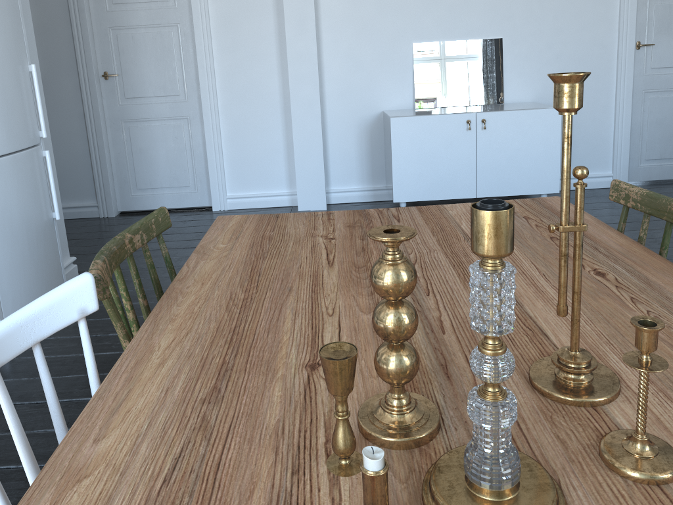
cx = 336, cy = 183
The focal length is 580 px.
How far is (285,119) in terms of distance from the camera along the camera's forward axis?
459 cm

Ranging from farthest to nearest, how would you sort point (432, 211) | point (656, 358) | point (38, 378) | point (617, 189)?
point (38, 378) > point (432, 211) > point (617, 189) > point (656, 358)

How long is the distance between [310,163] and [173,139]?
45.0 inches

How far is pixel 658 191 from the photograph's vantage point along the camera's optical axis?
453 cm

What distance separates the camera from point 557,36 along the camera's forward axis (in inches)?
177

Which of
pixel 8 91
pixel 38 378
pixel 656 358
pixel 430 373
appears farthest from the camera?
pixel 8 91

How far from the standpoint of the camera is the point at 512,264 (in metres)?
1.21

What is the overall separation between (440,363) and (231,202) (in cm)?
399

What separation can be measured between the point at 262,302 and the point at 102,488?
19.2 inches

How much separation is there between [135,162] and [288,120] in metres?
1.30

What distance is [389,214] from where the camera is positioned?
1.65 meters

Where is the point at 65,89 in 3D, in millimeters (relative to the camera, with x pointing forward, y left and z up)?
(4511, 2113, 730)

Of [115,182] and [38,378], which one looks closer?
[38,378]

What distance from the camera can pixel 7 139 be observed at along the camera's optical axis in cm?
260

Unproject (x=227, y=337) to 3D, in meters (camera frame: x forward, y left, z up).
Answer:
(0.95, 0.18, -0.25)

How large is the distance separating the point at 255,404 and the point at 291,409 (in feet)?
0.17

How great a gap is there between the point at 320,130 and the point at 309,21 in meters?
0.81

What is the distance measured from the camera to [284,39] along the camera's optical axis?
14.6 feet

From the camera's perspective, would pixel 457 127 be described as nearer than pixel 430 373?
No

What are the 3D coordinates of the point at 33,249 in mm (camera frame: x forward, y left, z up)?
(2764, 1445, -315)

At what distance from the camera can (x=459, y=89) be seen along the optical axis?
452 cm

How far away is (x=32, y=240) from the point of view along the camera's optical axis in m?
2.76

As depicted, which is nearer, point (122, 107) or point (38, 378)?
point (38, 378)
